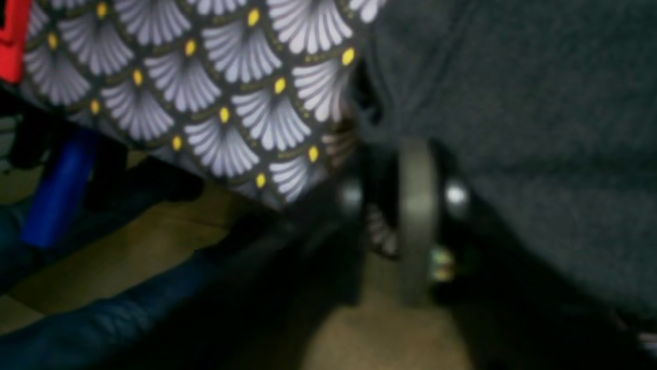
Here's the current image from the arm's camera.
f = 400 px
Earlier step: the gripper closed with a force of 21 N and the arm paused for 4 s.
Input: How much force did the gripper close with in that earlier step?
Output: The gripper closed with a force of 21 N.
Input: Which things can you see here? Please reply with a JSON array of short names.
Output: ["dark grey cloth", "fan-patterned surface", "blurry gripper", "blue object", "red object", "floor"]
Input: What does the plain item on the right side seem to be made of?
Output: It seems to be made of soft woven or knitted fabric.
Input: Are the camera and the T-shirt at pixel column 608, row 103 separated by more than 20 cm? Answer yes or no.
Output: no
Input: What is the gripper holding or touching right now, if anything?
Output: The edge of some cloth
